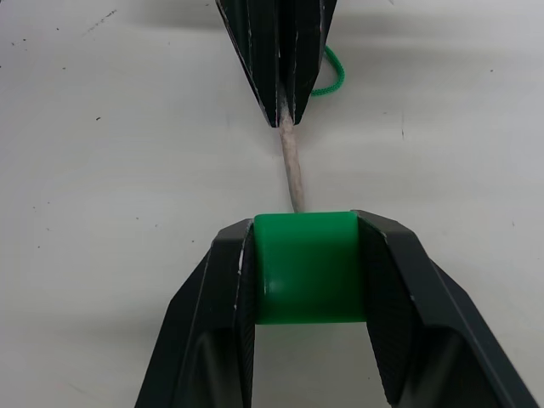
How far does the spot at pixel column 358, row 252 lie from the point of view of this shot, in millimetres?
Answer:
83
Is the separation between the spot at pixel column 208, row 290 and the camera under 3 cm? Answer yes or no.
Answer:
No
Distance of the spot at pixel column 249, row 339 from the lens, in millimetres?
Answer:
70
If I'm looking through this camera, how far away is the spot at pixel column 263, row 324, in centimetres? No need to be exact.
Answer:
8
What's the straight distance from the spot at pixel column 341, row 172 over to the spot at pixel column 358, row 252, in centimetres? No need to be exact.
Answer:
4
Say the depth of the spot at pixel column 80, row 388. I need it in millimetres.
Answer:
84
